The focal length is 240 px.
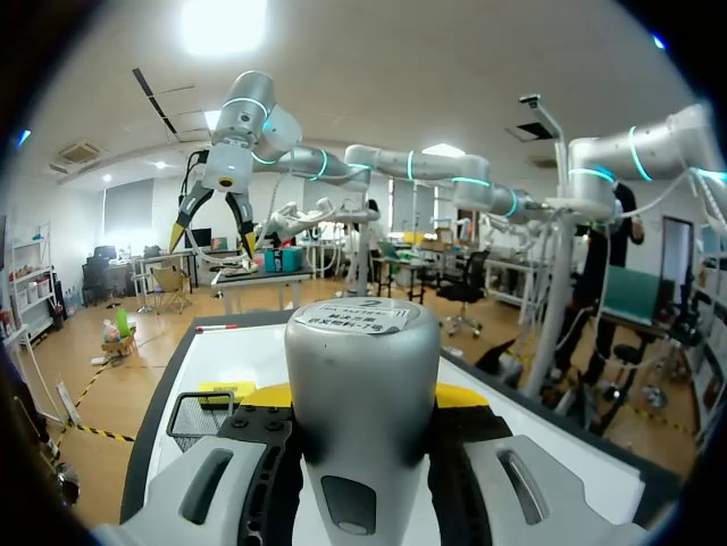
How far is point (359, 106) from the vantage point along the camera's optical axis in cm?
243.9

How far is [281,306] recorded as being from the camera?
104.53 inches

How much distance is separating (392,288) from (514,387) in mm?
3140

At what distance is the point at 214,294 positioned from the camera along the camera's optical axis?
3720 mm

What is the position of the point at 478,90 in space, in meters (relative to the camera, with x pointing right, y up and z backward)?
(1.140, 1.995, -1.720)

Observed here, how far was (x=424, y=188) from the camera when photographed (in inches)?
197.63

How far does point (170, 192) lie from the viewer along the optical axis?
3.48 metres

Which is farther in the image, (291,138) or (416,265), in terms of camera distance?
(416,265)

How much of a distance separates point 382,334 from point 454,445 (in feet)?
0.14

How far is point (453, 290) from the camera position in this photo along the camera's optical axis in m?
2.41

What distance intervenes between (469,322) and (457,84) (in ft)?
8.62

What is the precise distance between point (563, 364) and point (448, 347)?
1.13 metres

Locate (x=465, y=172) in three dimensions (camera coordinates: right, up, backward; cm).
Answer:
(29.6, 33.8, -64.9)

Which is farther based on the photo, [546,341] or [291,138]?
[546,341]

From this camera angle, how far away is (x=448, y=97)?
2.02 m

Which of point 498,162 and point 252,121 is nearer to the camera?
point 252,121

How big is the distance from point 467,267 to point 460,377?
2.04 metres

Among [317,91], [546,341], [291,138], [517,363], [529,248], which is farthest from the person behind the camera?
[529,248]

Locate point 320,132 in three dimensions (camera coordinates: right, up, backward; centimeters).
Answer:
(-77.6, 238.4, -326.6)

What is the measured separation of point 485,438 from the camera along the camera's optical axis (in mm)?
58

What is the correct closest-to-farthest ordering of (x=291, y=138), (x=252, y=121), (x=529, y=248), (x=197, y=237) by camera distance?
(x=252, y=121) < (x=291, y=138) < (x=529, y=248) < (x=197, y=237)

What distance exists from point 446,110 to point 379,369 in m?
3.29

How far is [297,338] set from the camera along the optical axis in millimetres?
69
